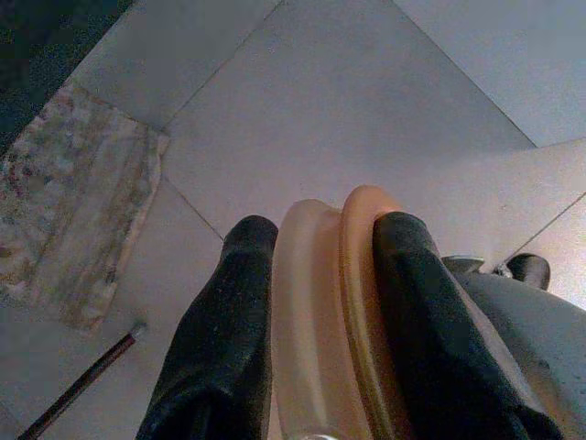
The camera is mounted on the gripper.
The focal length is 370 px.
<question>From the camera, how far is the patterned mat at 63,210?</question>
<answer>Somewhere near 699mm.</answer>
<question>From the camera, how far is pixel 185,168?</question>
<answer>Somewhere near 680mm.</answer>
<question>From the camera, how far is pixel 173,115?</question>
<answer>Somewhere near 673mm.</answer>
<question>From the camera, how far is pixel 482,92?</question>
<answer>Somewhere near 607mm.</answer>
<question>From the camera, how far is pixel 558,75?</question>
<answer>Somewhere near 445mm.</answer>
<question>From the camera, how far is pixel 438,108?</question>
<answer>Somewhere near 620mm.</answer>
<question>Pixel 114,186 — depth?</question>
<answer>It's about 689mm away.</answer>
<question>Pixel 438,108 and pixel 384,171: distance?</question>
<answer>I'd say 136mm.</answer>
